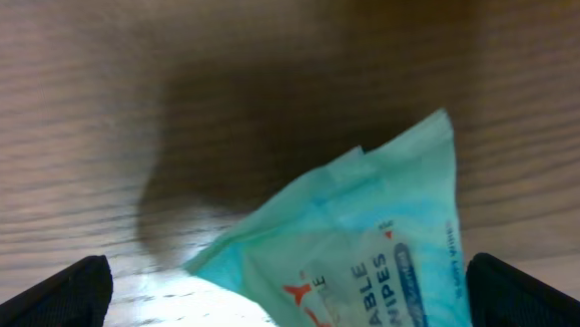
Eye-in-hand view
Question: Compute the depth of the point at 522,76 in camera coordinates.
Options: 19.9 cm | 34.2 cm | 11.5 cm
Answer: 11.5 cm

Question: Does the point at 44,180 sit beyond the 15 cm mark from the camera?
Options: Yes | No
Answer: No

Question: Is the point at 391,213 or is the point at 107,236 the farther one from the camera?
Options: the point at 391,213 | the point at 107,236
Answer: the point at 107,236

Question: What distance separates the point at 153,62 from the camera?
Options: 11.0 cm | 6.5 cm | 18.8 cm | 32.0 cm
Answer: 11.0 cm

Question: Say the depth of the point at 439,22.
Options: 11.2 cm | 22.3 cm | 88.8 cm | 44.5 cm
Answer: 11.2 cm

